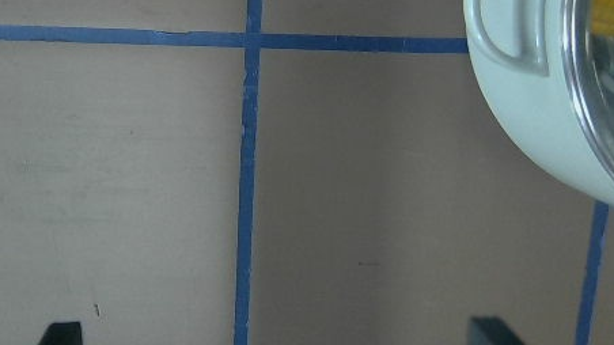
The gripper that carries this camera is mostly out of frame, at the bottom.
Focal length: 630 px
> Is the lid at 607,4 found on the right side of the jaws from the camera's view?
A. Yes
B. No
A.
> Find the depth of the lid at 607,4.
A. 0.313 m
B. 0.498 m
A.
